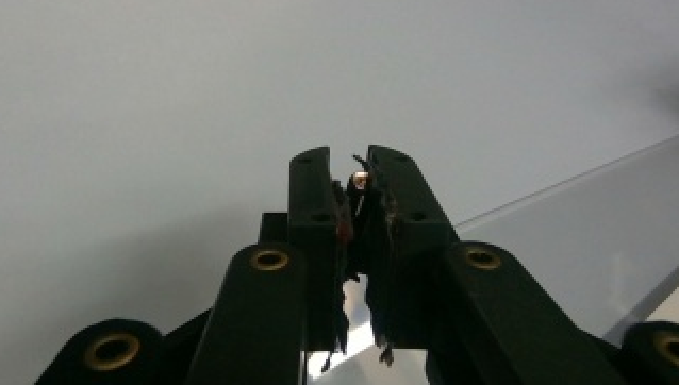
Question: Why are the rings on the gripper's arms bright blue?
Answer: The rings aren't blue; they are a brassy gold colour.

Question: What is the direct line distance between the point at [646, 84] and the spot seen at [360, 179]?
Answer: Around 31 cm.

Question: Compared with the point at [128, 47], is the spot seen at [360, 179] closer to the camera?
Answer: Yep.

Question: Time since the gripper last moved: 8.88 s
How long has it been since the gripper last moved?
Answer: 8.88 s

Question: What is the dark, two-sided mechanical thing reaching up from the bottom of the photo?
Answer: A robot gripper

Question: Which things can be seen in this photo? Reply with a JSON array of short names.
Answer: ["black gripper", "brass-coloured rings", "ragged dark material between the jaws", "pale grey surface"]

